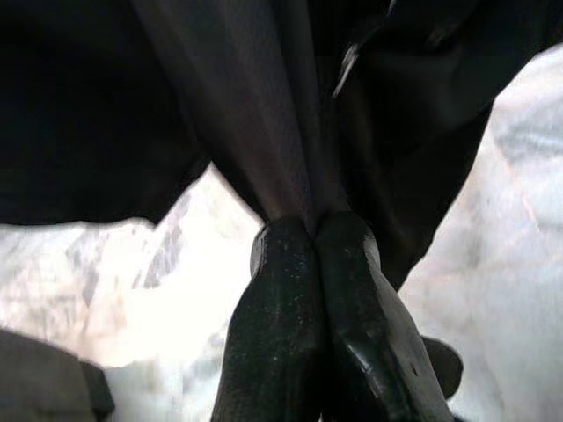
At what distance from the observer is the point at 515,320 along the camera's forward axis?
60.3 cm

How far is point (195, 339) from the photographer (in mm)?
832

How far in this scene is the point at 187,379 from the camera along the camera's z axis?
0.802m

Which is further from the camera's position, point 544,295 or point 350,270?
point 544,295

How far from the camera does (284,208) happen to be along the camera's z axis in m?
0.088

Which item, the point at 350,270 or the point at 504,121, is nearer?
the point at 350,270

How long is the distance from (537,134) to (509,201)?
0.543 ft

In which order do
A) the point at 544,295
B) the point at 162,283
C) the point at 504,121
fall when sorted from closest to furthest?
the point at 544,295 → the point at 504,121 → the point at 162,283

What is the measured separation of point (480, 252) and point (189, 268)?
2.167ft

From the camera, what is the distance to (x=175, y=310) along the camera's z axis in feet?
2.894

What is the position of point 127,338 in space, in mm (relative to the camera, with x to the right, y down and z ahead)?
(-393, 313, 901)

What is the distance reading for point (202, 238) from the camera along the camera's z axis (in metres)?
0.943

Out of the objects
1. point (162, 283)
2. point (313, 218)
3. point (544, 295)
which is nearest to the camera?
point (313, 218)

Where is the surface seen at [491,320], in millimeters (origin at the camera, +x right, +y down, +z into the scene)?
(355, 182, 616)

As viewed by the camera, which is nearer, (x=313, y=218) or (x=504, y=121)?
(x=313, y=218)

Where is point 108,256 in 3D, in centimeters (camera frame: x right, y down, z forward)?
(-51.3, 12.3, 104.7)

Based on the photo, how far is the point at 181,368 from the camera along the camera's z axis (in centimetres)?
81.6

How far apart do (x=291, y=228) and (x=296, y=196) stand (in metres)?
0.013

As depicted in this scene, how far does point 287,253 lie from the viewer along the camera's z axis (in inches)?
2.73

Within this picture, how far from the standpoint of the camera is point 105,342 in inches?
36.26

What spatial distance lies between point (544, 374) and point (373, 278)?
0.670 metres

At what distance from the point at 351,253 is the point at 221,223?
890mm
